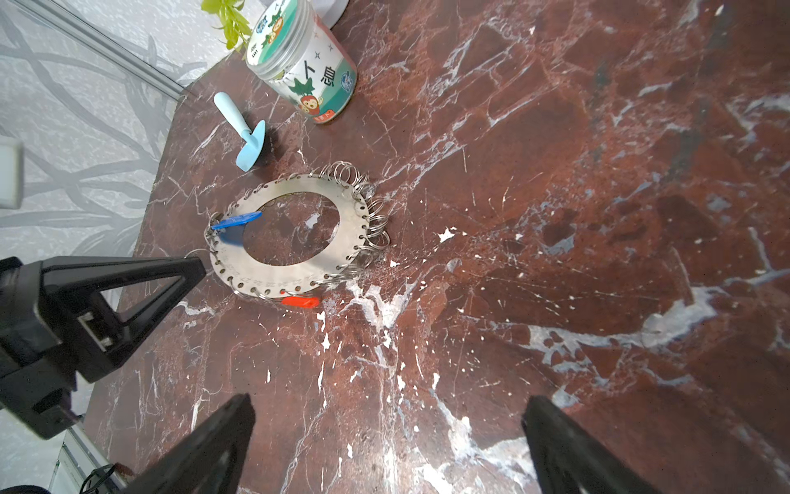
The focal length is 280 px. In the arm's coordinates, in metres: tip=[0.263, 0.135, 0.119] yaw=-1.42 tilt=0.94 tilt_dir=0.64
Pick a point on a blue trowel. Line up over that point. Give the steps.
Blue trowel: pixel (251, 138)
Spot straight below the gripper: (474, 379)
Error right in the image ≈ -0.291 m
Error up in the image ≈ 0.297 m
Image right, in the arm's axes = (cos(yaw), sin(yaw)) = (cos(-1.42), sin(-1.42)) = (0.150, -0.989)
Image up, in the arm's axes = (-sin(yaw), cos(yaw)) = (0.989, 0.150)
Move = error right · image right + error up · image up = -0.291 · (0.150, -0.989) + 0.297 · (0.989, 0.150) = (0.250, 0.332) m
Target = tip + move = (0.263, 0.135) + (0.250, 0.332) = (0.513, 0.467) m
Length of the move = √(0.250² + 0.332²) = 0.416 m
Lined up already (within 0.02 m)? 0.416 ≥ 0.02, so no
